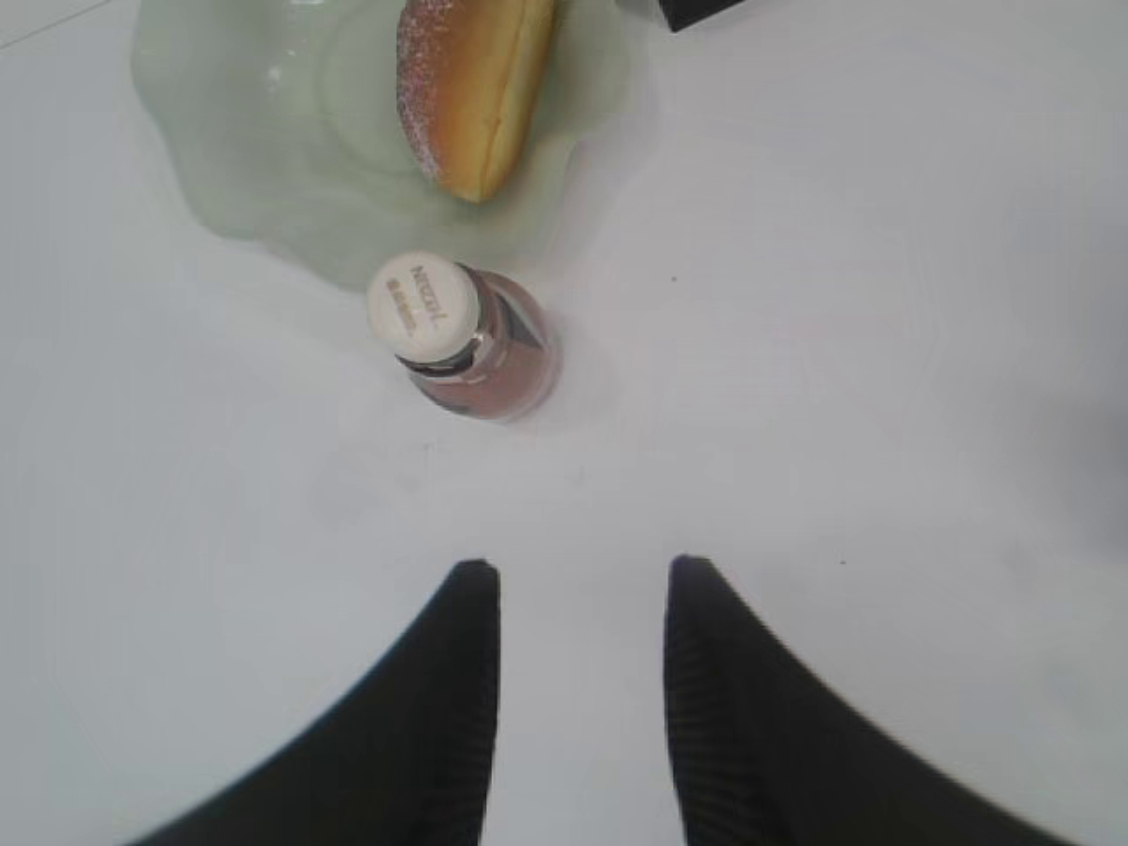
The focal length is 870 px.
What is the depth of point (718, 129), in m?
0.411
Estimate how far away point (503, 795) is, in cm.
40.1
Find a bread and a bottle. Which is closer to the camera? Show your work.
Bread: at (471, 57), depth ≈ 35.9 cm
Bottle: at (471, 339), depth ≈ 25.8 cm
Compare the depths: 25.8 < 35.9
Closer to the camera: bottle
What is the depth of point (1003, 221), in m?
0.396
